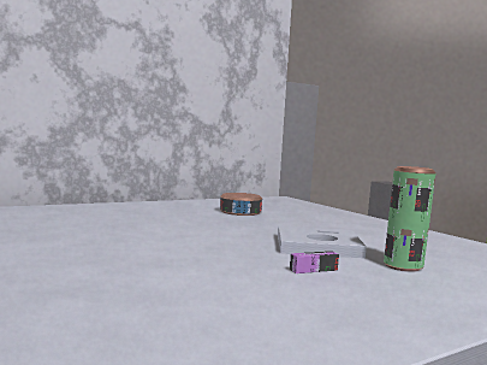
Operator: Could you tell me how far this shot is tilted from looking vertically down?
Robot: 84 deg
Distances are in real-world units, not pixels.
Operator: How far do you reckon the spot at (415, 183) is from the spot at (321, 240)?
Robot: 19.2 cm
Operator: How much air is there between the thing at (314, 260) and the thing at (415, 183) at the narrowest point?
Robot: 7.6 cm
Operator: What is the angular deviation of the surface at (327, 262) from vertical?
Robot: 1 deg
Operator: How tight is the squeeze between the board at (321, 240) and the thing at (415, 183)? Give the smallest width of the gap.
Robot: 3.1 cm
